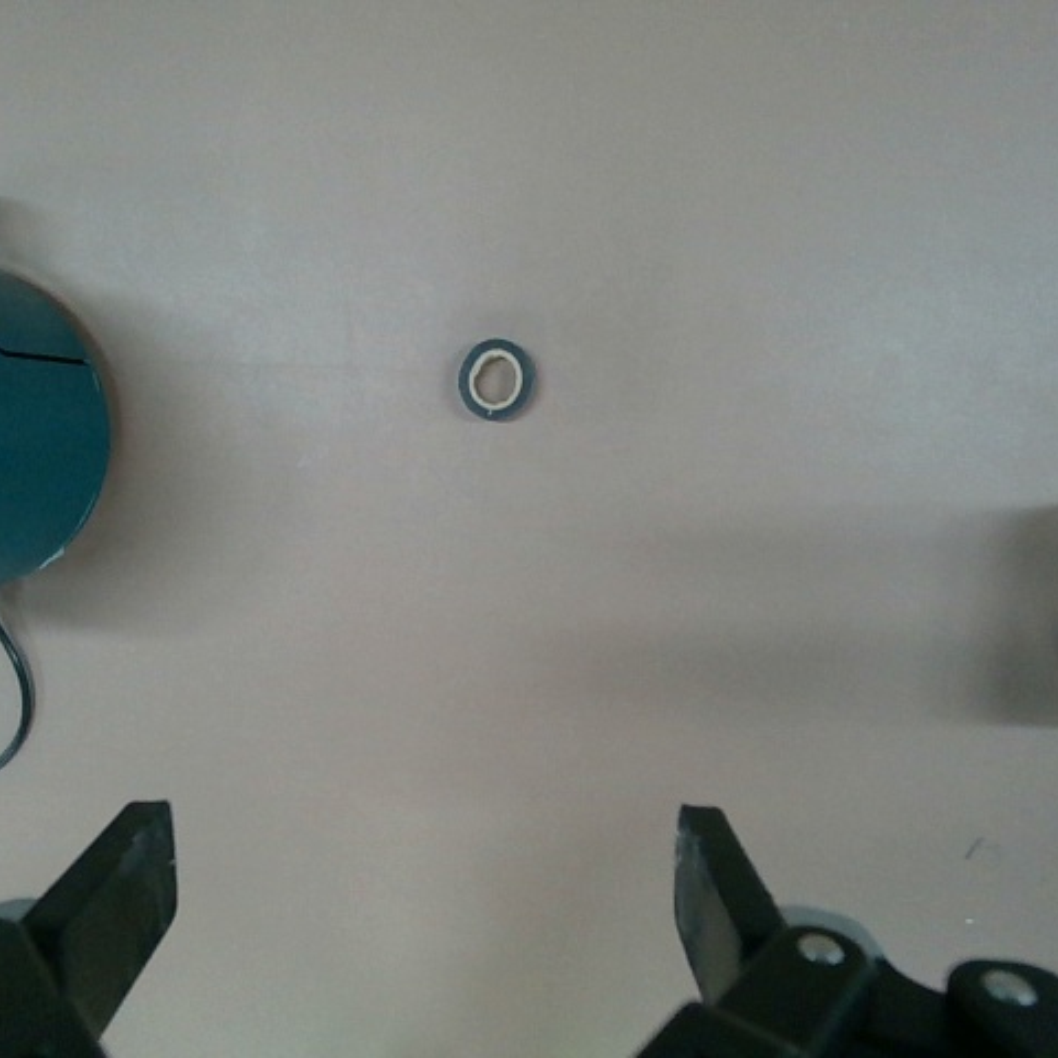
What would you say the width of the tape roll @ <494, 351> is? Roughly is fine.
Maybe 5cm.
